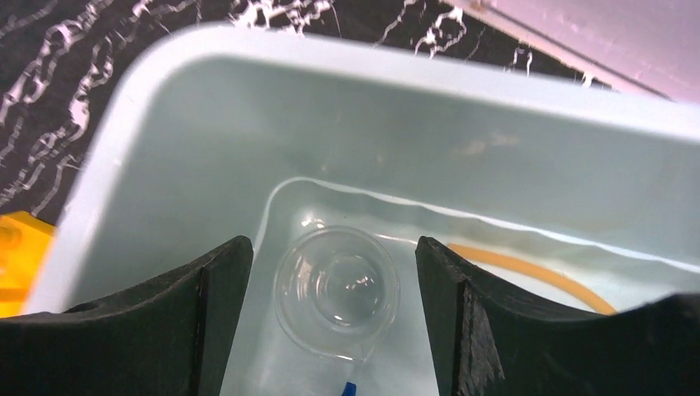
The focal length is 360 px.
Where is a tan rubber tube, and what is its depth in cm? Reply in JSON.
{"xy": [529, 267], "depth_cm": 21.8}
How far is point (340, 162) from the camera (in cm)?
16.5
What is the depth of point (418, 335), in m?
0.216
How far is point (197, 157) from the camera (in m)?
0.129
